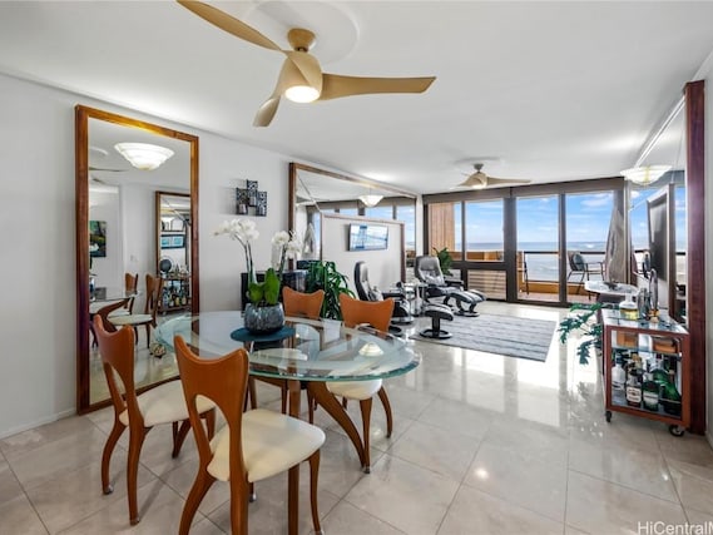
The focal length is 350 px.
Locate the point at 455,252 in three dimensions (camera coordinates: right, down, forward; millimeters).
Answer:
(2268, -351, 8150)

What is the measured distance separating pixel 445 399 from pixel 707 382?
1.61m

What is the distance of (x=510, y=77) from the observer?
247 cm

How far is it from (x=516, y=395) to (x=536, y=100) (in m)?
2.42

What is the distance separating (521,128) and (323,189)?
290cm

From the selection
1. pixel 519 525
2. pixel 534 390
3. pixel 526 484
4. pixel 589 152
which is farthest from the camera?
pixel 589 152

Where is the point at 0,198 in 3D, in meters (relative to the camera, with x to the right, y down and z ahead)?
(-2.35, -0.45, 2.17)

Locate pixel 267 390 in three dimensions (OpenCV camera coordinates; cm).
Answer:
(-79, 108, 302)

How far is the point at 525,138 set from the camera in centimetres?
393

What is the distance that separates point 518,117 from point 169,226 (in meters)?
3.38

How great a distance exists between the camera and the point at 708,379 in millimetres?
2250

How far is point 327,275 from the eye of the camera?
3.97 metres

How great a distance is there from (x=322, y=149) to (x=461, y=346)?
2943 mm

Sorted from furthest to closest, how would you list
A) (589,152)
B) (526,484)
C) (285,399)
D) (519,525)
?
(589,152) → (285,399) → (526,484) → (519,525)

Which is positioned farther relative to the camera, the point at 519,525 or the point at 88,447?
the point at 88,447

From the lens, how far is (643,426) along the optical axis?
96.9 inches

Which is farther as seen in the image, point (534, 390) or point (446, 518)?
point (534, 390)

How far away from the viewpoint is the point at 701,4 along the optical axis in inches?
69.5

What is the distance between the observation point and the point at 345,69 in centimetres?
226

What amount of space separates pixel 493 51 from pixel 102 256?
123 inches

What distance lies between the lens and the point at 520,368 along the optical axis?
3563 mm

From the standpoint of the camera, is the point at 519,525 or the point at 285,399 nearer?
the point at 519,525

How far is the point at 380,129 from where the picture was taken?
3.55m
